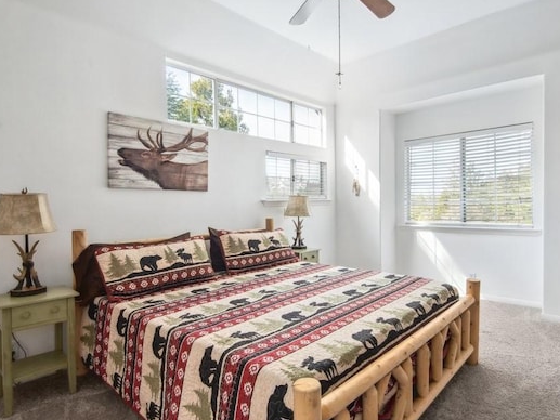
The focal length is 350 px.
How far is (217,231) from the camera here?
129 inches

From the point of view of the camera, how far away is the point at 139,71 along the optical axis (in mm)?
3099

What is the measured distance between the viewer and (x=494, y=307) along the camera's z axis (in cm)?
387

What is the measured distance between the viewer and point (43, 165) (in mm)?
2626

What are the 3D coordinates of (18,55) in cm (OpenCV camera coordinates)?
(-181, -107, 253)

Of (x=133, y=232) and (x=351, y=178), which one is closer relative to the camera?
(x=133, y=232)

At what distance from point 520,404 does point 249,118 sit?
3531 mm

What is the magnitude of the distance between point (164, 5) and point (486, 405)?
3681 millimetres

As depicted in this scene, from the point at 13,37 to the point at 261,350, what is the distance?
269 centimetres

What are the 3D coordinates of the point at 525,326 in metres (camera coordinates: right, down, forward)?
(2.38, 1.13, 3.26)

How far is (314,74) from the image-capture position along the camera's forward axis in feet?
14.3

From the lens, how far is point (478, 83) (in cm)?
376

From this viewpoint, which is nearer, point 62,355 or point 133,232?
point 62,355

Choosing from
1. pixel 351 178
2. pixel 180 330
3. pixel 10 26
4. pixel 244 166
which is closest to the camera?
pixel 180 330

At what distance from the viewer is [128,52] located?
3.03 m

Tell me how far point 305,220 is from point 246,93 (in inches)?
68.9

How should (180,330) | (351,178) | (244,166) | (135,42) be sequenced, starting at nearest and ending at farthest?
1. (180,330)
2. (135,42)
3. (244,166)
4. (351,178)

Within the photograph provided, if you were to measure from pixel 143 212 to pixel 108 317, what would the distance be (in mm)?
1107

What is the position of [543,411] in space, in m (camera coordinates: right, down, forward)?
(1.53, 1.17, 1.95)

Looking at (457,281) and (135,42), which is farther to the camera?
(457,281)

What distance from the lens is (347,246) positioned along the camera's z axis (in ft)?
16.4

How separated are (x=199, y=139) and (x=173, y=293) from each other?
1.66 meters

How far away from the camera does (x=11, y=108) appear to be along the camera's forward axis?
2.50 m
